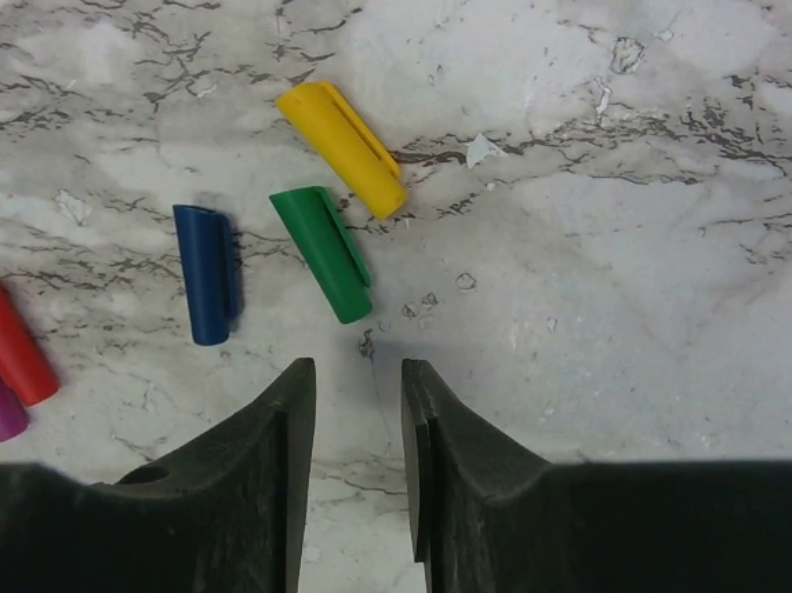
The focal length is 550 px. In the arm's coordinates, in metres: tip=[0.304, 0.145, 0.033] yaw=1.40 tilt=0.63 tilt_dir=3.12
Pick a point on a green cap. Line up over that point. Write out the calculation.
Green cap: pixel (312, 219)
Where the gripper would land: (367, 344)
Error right in the image ≈ -0.013 m
Error up in the image ≈ 0.039 m
Image right, in the arm's axes = (cos(yaw), sin(yaw)) = (cos(1.40), sin(1.40)) = (0.170, 0.985)
Image up, in the arm's axes = (-sin(yaw), cos(yaw)) = (-0.985, 0.170)
Move = error right * image right + error up * image up = -0.013 * (0.170, 0.985) + 0.039 * (-0.985, 0.170) = (-0.041, -0.006) m
New position = tip + move = (0.304, 0.145) + (-0.041, -0.006) = (0.263, 0.139) m
Length of the move = sqrt((-0.041)^2 + (-0.006)^2) = 0.041 m
Lined up before moving (within 0.02 m)? 0.041 >= 0.02, so no
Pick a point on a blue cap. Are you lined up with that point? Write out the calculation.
Blue cap: pixel (202, 229)
Where the gripper would land: (367, 344)
Error right in the image ≈ -0.045 m
Error up in the image ≈ 0.037 m
Image right, in the arm's axes = (cos(yaw), sin(yaw)) = (cos(1.40), sin(1.40)) = (0.170, 0.985)
Image up, in the arm's axes = (-sin(yaw), cos(yaw)) = (-0.985, 0.170)
Move = error right * image right + error up * image up = -0.045 * (0.170, 0.985) + 0.037 * (-0.985, 0.170) = (-0.044, -0.038) m
New position = tip + move = (0.304, 0.145) + (-0.044, -0.038) = (0.260, 0.107) m
Length of the move = sqrt((-0.044)^2 + (-0.038)^2) = 0.058 m
Lined up (within 0.02 m)? 0.058 >= 0.02, so no
